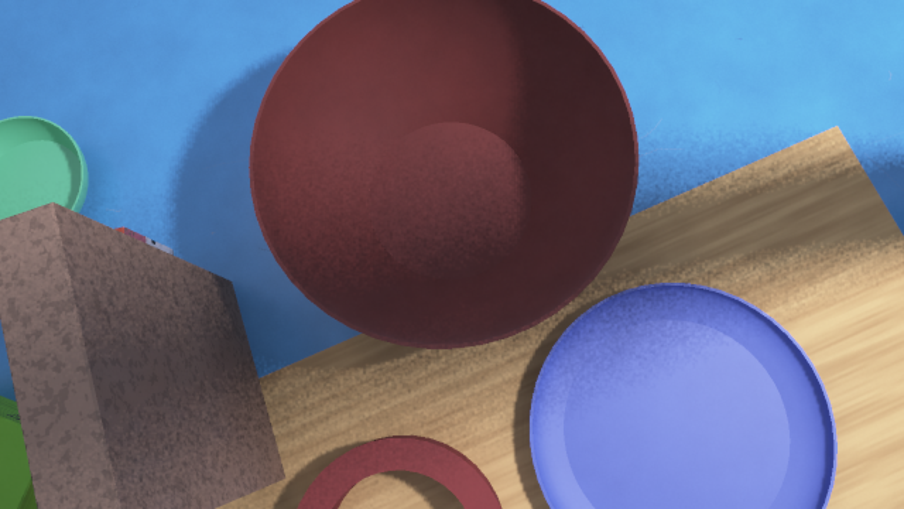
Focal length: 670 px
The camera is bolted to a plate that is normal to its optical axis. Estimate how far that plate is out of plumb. Around 78 deg
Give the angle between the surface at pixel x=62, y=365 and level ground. Around 0 deg
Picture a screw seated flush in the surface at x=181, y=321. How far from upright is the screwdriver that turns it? Around 90 deg
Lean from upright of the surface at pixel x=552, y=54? Around 22 deg
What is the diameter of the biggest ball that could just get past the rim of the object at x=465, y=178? Around 171 mm
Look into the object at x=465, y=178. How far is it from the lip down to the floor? Around 73 mm
